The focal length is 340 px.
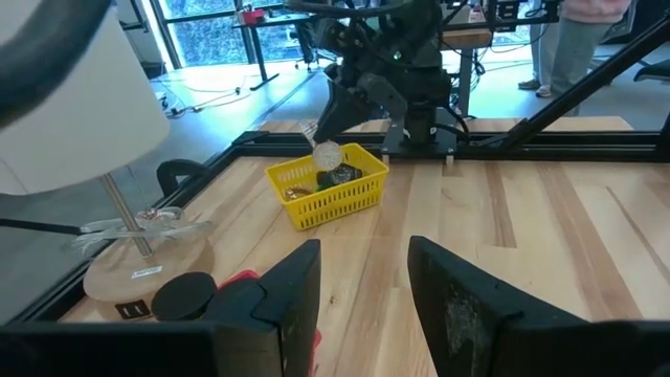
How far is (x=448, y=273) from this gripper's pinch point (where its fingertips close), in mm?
35

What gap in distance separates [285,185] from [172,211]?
0.171m

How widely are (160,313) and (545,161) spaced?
557 mm

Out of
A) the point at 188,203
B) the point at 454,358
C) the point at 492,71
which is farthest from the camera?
the point at 492,71

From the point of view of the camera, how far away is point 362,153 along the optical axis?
51.1 cm

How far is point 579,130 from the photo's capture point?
58.8 cm

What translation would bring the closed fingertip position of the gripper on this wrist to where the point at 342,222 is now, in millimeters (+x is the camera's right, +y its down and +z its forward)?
(-2, 23, 356)

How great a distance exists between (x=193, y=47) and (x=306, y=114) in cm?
236.4

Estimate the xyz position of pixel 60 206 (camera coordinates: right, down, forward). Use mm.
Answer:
(-2025, 111, 2449)

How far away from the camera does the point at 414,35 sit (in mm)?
385

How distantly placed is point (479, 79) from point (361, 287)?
343.8 cm

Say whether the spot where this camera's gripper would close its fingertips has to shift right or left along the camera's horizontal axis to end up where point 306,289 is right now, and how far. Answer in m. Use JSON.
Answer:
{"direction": "left", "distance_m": 0.017}

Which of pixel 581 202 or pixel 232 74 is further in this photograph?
pixel 232 74

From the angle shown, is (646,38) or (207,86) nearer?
(646,38)

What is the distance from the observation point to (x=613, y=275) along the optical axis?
0.335 meters

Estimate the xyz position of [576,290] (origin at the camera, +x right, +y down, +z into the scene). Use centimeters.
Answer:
(23.3, 9.6, 32.6)

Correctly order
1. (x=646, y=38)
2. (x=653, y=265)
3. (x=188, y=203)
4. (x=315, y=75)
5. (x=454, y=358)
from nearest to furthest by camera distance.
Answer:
(x=454, y=358) < (x=653, y=265) < (x=646, y=38) < (x=188, y=203) < (x=315, y=75)

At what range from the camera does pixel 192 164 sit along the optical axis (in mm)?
599

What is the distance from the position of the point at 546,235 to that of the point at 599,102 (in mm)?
2717

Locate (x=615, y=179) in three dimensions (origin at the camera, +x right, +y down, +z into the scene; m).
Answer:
(0.390, -0.017, 0.471)

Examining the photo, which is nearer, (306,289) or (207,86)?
(306,289)

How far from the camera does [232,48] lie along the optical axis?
176.78 inches

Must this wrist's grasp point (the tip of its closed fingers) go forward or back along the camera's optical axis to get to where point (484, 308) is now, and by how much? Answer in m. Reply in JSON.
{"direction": "back", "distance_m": 0.047}

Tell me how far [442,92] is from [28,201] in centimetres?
326.5

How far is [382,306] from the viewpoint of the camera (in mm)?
340

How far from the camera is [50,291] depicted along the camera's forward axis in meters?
0.390

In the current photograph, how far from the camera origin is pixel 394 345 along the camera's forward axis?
303 millimetres
